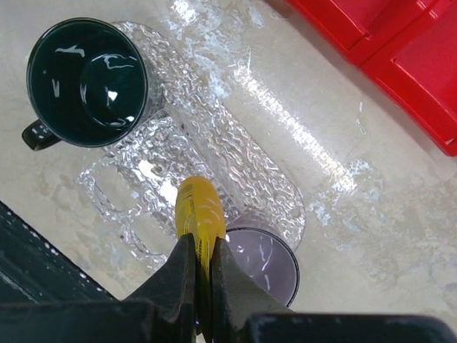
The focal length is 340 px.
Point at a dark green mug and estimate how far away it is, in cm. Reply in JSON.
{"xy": [93, 87], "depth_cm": 31.4}
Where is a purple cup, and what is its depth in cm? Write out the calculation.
Location: (262, 254)
Opposite edges: (234, 228), (297, 287)
Size in pixels = √((297 − 234)² + (287 − 228)²) = 86 px
True size ≈ 7.1 cm
Distance = focal length × true size ÷ size in pixels = 340 × 7.1 ÷ 86 = 28.1 cm
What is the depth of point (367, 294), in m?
0.37
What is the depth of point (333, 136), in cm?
33.1
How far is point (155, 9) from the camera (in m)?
0.31
